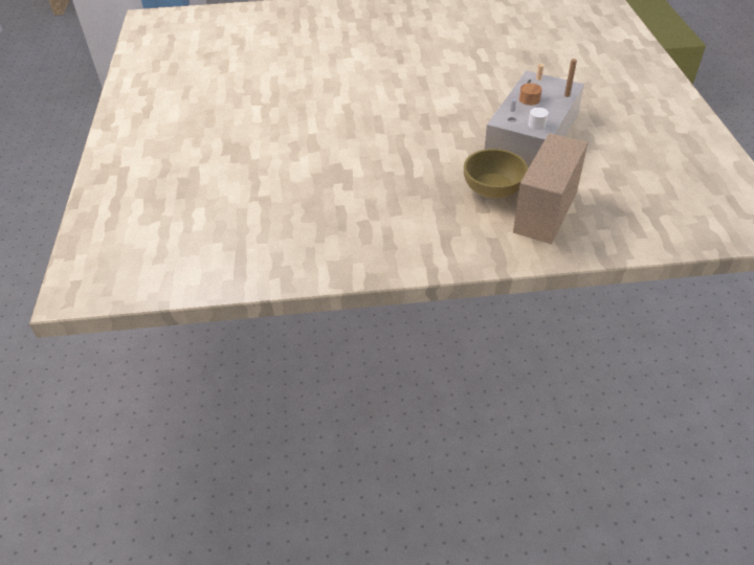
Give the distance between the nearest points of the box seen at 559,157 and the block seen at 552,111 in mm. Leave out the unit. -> 27
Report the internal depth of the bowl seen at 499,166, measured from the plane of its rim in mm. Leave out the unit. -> 32
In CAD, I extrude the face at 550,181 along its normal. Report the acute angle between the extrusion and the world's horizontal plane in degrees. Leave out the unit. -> 90
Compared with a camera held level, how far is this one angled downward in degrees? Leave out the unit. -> 46
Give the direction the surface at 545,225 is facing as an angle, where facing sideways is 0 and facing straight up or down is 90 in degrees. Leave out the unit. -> 0
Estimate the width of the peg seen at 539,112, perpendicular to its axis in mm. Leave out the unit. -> 26
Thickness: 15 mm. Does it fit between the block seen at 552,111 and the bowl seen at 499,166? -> Yes.
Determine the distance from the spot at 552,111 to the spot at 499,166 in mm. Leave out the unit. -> 127
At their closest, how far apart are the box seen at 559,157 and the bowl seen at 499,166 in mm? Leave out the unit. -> 12
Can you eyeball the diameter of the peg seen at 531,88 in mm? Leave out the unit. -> 33
